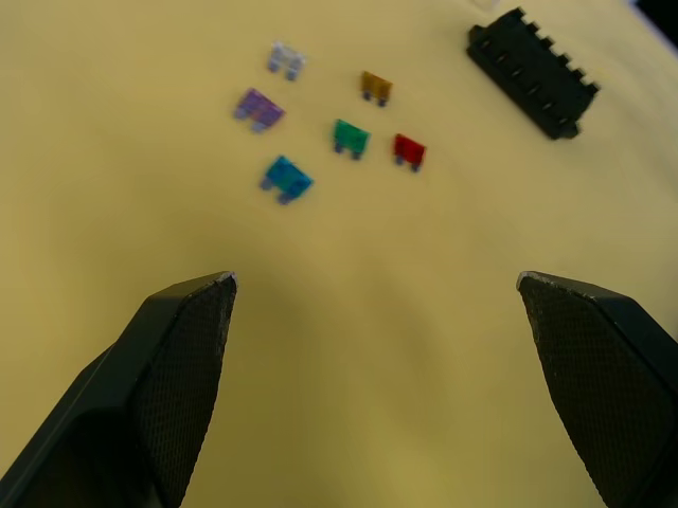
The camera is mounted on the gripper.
**Question:** How much is the distance from the spot at [619, 322] to the spot at [259, 60] in millimeters? Return JSON.
**Answer:** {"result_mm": 204}

**Question:** What's the as-the-crow-flies distance from the spot at [618, 477] to the spot at [190, 303] in millimeters? Return JSON.
**Answer:** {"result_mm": 77}

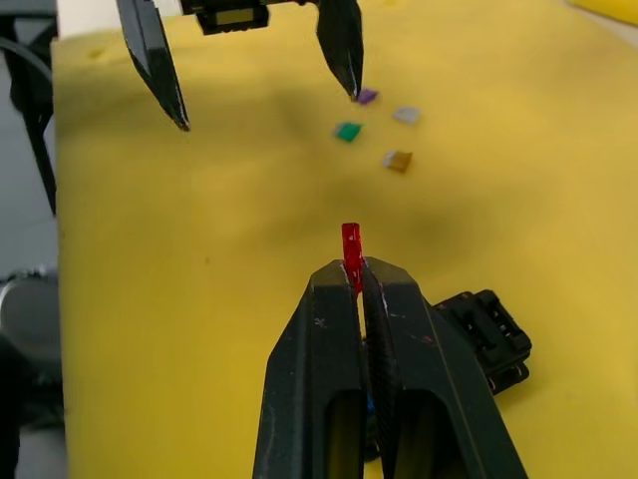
**Question:** How much is the distance from the spot at [77, 348] to the spot at [413, 336] in millimeters? Return JSON.
**Answer:** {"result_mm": 201}

**Question:** What's the as-the-crow-flies distance from the spot at [60, 175] to the spot at [349, 232] in millimeters? Return JSON.
**Answer:** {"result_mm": 263}

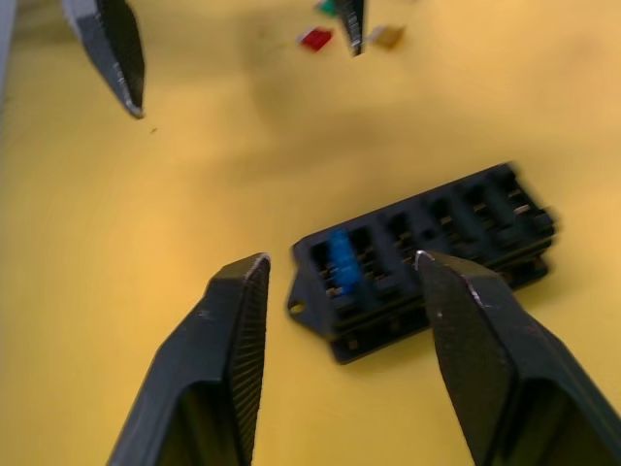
**Question:** How much is the distance from the spot at [245, 61] to the spot at [422, 253] in millimeters? Return JSON.
**Answer:** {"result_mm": 173}

**Question:** What's the as-the-crow-flies distance from the spot at [443, 349] to the spot at [254, 379] in millimeters? Return JSON.
**Answer:** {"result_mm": 43}

